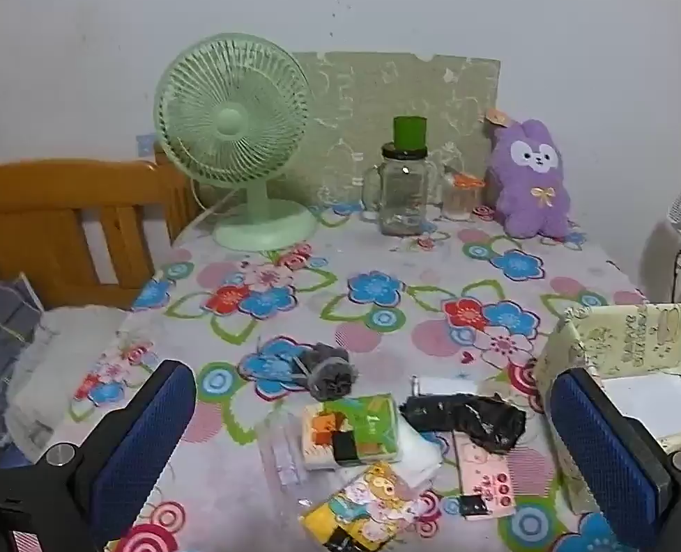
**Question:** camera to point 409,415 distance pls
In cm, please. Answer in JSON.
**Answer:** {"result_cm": 34}

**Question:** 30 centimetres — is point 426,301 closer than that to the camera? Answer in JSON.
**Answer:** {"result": false}

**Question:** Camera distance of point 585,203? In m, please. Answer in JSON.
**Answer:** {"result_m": 0.78}

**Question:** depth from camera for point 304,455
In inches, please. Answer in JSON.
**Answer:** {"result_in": 12}

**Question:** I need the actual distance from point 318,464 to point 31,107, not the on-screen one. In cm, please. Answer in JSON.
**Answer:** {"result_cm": 90}

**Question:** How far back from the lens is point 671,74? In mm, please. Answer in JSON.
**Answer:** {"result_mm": 620}

